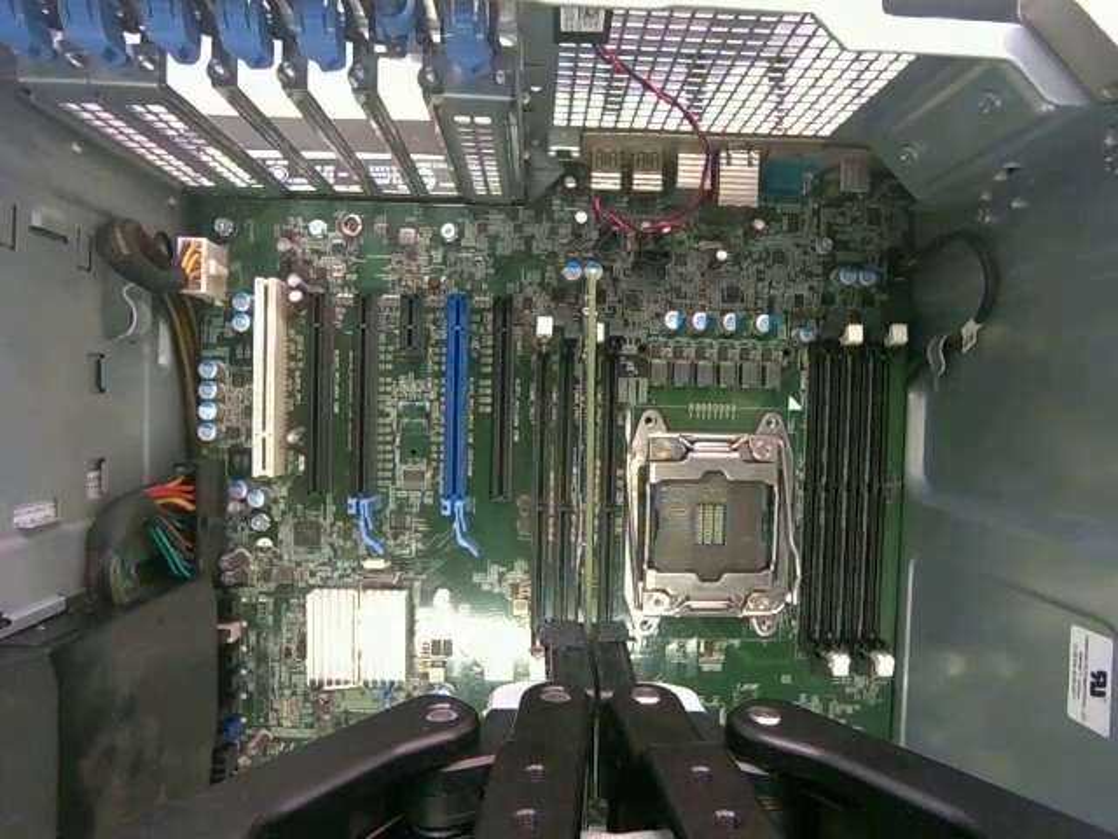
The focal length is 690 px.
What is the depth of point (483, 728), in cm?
10.4
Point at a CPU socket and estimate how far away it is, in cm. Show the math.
Position in the image: (711, 551)
Opposite edges: (712, 434), (712, 616)
Size in pixels = 616 − 434 = 182 px
Physical size ≈ 8.3 cm
Distance = focal length × physical size / size in pixels = 690 × 8.3 / 182 = 31.5 cm
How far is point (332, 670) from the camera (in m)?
0.304
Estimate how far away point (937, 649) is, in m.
0.293
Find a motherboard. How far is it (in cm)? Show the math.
Position in the image: (495, 420)
Opposite edges: (231, 477), (901, 453)
Size in pixels = √((901 − 231)² + (477 − 453)²) = 670 px
Physical size ≈ 30.6 cm
Distance = focal length × physical size / size in pixels = 690 × 30.6 / 670 = 31.5 cm
